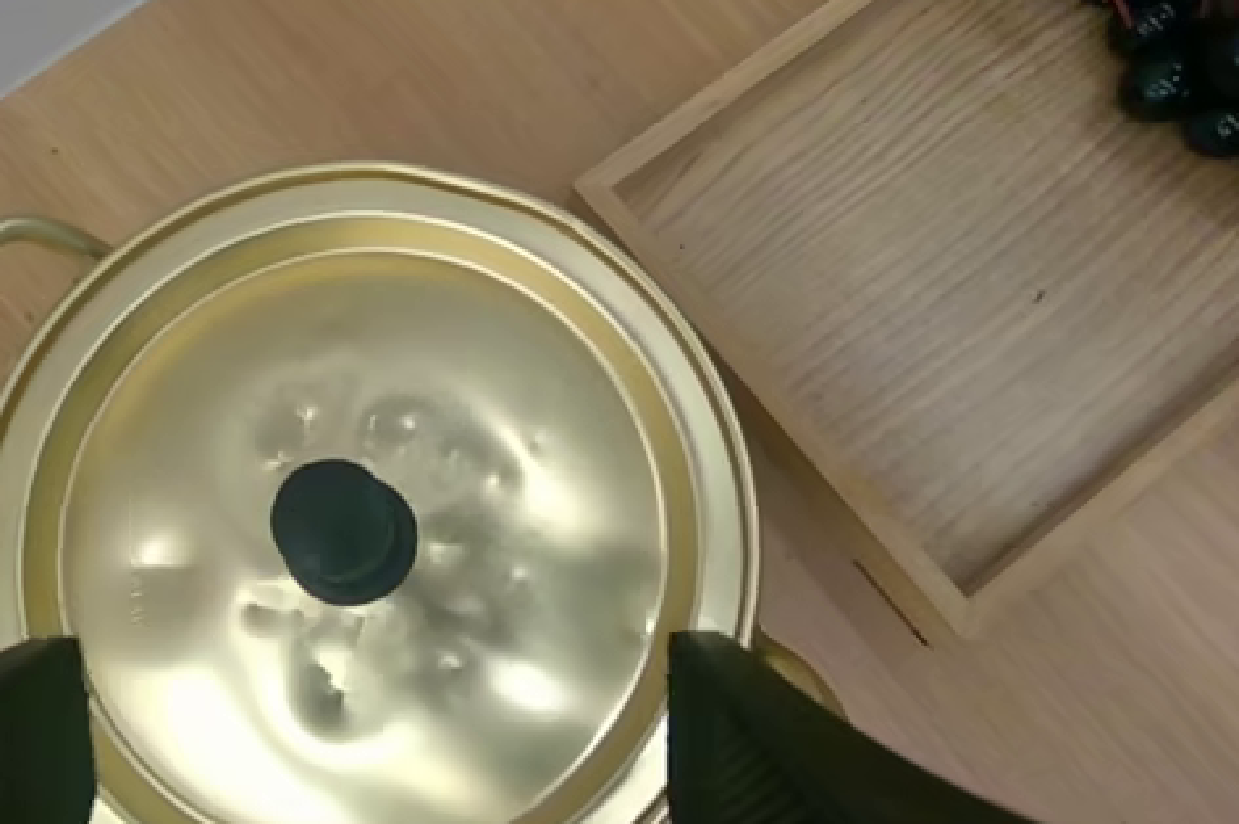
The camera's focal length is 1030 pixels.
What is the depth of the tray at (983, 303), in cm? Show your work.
Physical span ~ 15.7 cm
Edge pixels: (802, 25), (1155, 476)
Span in the image = sqrt((1155 - 802)**2 + (476 - 25)**2) = 573 px
Depth = focal length * physical span / span in the image = 1030 * 15.7 / 573 = 28.2 cm
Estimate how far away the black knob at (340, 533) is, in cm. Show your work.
Physical span ~ 2.4 cm
Edge pixels: (302, 587), (379, 481)
Span in the image = sqrt((379 - 302)**2 + (587 - 481)**2) = 131 px
Depth = focal length * physical span / span in the image = 1030 * 2.4 / 131 = 18.9 cm
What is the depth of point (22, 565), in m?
0.218
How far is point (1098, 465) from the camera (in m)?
0.279
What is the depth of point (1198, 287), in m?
0.290
